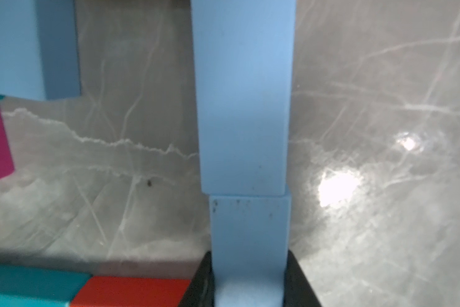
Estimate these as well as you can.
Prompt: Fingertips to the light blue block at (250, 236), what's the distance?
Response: ~2.7 cm

